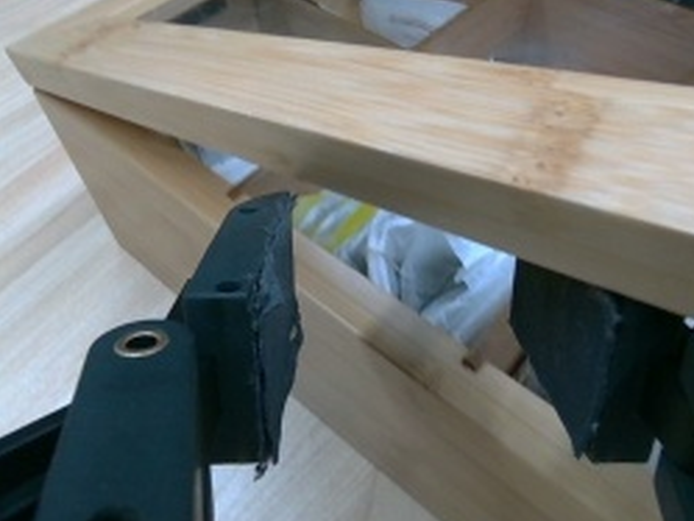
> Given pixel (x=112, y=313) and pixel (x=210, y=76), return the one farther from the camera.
Pixel (x=112, y=313).
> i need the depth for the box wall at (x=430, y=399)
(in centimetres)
11.9 cm.
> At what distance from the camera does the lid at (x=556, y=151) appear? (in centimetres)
8.0 cm.
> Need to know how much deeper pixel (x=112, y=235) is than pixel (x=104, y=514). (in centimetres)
18.9 cm.
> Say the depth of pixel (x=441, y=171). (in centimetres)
8.3 cm.
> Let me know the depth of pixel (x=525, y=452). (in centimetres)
10.7 cm.
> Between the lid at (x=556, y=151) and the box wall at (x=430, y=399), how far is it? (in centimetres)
5.8 cm.
